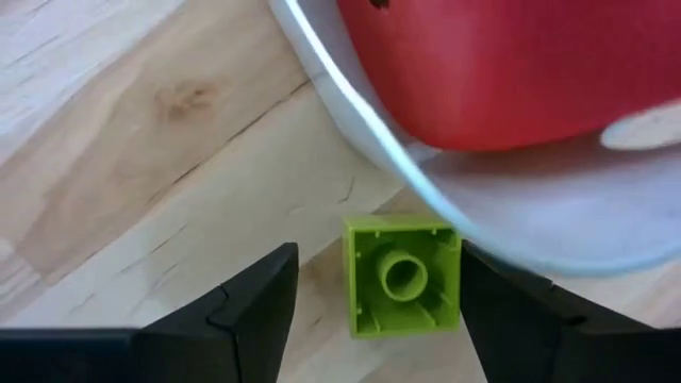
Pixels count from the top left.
Q1. Find the depth of the green block at (402, 276). (Unit: cm) No need to be exact.
A1. The camera depth at the green block at (402, 276) is 10 cm.

Q2. I need to know which is nearer the camera, the spot at pixel (252, 287) or the spot at pixel (411, 196).
A2. When the spot at pixel (252, 287) and the spot at pixel (411, 196) are compared by distance to the camera, the closer is the spot at pixel (252, 287).

Q3. Tell me if the spot at pixel (395, 236) is nearer to the camera than 20 cm. Return a boolean.
A3. true

Q4. Where along the depth axis is the spot at pixel (442, 315), counting from the camera? (Unit: cm) No need to be exact.
A4. In this image, the depth of the spot at pixel (442, 315) is roughly 10 cm.

Q5. Camera-to-spot at pixel (84, 320) range? (Unit: cm) No need to be exact.
A5. The range from the camera to the spot at pixel (84, 320) is 11 cm.

Q6. Guess how far the spot at pixel (12, 247) is from the lens. (Unit: cm) No need to be exact.
A6. From the lens, the spot at pixel (12, 247) is about 11 cm away.

Q7. Estimate how far from the lens the spot at pixel (319, 137) is. (Unit: cm) No need to be exact.
A7. The spot at pixel (319, 137) sits 11 cm from the camera.

